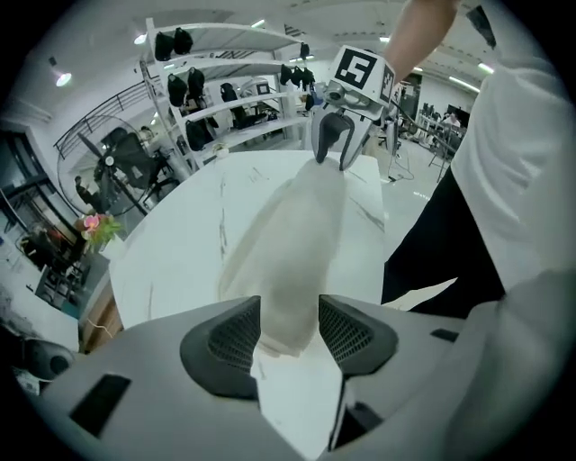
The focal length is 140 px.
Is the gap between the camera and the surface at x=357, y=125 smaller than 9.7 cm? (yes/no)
No.
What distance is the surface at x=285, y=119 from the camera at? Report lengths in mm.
1891 mm.
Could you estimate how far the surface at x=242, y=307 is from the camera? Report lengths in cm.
8.7 cm.
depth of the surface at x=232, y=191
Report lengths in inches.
13.6 in.
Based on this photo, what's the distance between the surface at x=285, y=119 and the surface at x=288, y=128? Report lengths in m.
0.309 m.
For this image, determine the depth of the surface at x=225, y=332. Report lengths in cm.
6.1 cm.
